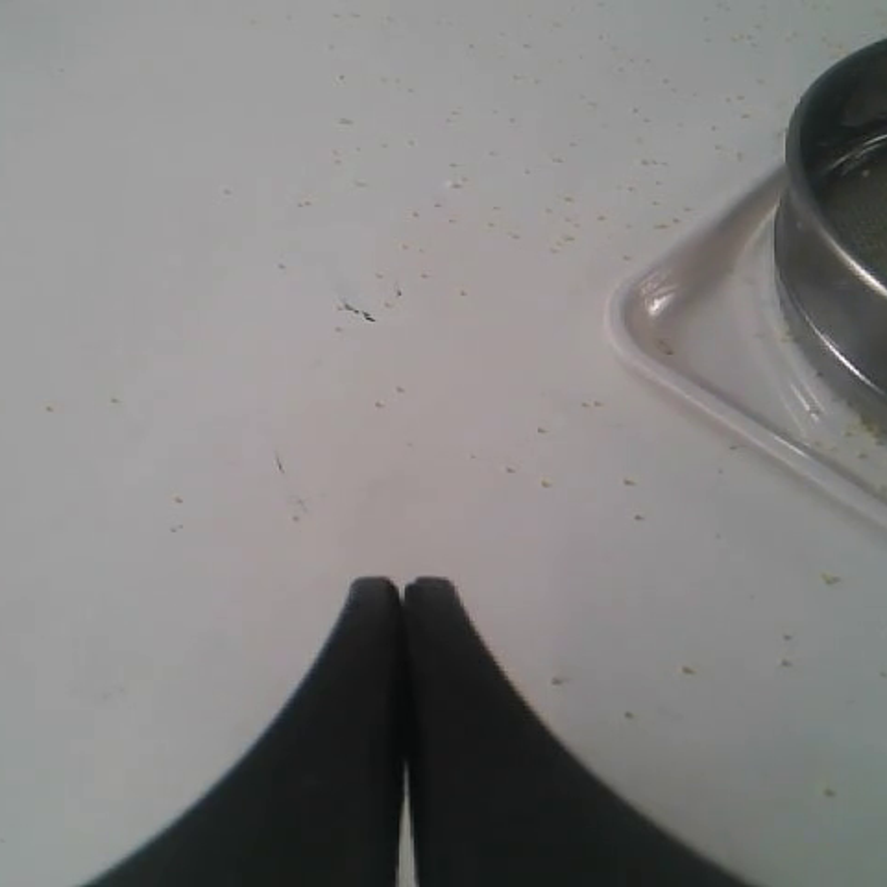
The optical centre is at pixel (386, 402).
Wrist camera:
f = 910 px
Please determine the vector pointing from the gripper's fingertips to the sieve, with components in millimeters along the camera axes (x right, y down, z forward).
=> (176, -103, 212)
